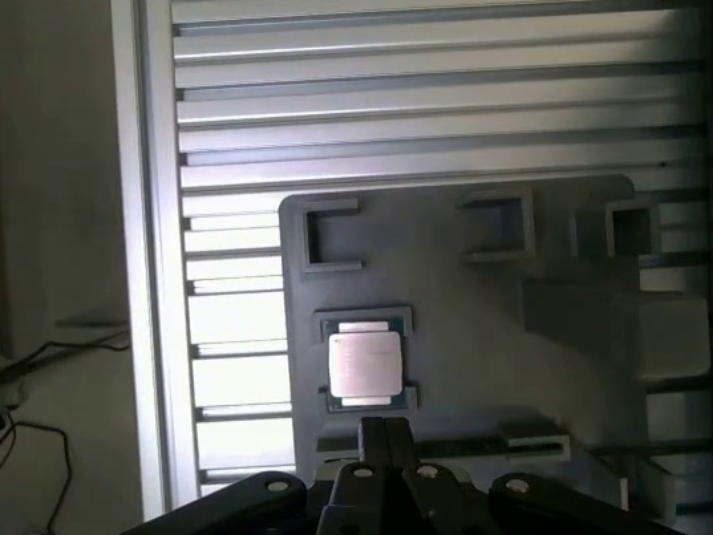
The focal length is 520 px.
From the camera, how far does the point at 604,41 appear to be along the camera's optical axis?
32.2 cm

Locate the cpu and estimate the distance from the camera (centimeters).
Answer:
(364,364), 29.8 centimeters

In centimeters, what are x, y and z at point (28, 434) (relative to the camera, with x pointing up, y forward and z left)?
(-37.3, 113.2, 73.1)

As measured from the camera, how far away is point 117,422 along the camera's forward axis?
113.0cm

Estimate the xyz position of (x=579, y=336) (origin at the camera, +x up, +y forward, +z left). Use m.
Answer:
(-0.030, 0.230, -0.098)

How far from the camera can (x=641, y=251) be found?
0.28 meters

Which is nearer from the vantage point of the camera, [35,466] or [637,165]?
[637,165]

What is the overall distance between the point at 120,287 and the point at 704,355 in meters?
1.15

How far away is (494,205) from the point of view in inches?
11.87

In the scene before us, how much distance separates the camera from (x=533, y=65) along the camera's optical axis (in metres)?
0.32

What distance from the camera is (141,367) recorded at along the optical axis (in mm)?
315

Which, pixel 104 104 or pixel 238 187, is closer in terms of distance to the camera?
pixel 238 187

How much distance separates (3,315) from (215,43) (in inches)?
42.95

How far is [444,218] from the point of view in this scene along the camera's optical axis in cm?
31.3

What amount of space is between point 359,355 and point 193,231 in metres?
0.13

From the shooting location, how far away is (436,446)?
308 millimetres

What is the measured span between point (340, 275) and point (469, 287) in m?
0.08
